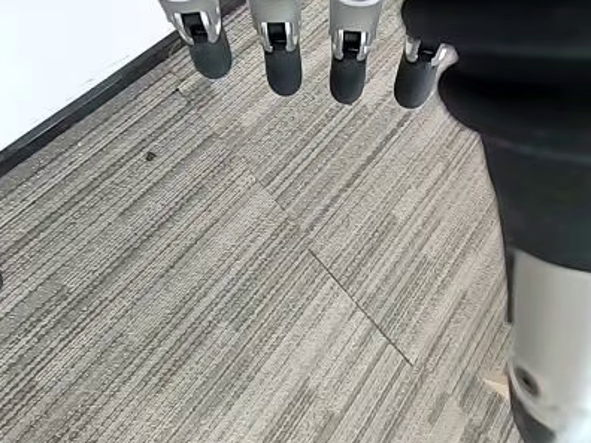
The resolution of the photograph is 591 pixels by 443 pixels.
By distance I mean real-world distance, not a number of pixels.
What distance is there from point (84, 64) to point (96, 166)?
12.5cm

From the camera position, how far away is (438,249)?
2.826ft

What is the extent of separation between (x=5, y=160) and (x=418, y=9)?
607mm

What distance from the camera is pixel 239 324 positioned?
2.166 ft

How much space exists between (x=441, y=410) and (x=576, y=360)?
852 millimetres

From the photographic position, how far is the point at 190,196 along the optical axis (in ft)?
2.11

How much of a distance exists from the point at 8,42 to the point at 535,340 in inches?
19.47

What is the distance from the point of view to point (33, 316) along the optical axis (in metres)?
0.56

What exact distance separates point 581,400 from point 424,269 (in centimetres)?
79.2

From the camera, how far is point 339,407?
28.61 inches

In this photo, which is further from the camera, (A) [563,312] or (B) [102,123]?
(B) [102,123]

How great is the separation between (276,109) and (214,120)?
0.10 m

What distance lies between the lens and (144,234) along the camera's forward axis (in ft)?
2.01

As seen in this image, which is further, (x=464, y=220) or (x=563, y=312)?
(x=464, y=220)

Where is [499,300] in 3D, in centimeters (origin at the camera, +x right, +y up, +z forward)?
(41.4, -16.1, 94.1)

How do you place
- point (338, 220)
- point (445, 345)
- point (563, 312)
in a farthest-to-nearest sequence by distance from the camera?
point (445, 345) > point (338, 220) > point (563, 312)

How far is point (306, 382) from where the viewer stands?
2.304ft

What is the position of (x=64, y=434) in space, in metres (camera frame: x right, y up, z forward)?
(-0.264, -0.245, 0.560)

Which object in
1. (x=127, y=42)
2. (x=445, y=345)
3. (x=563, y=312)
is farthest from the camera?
(x=445, y=345)

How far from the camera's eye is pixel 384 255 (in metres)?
0.79

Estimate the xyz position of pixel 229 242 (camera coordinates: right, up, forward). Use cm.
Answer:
(-9.3, -2.9, 66.3)

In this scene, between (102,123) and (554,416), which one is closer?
(554,416)

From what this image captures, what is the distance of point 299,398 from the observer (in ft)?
2.28
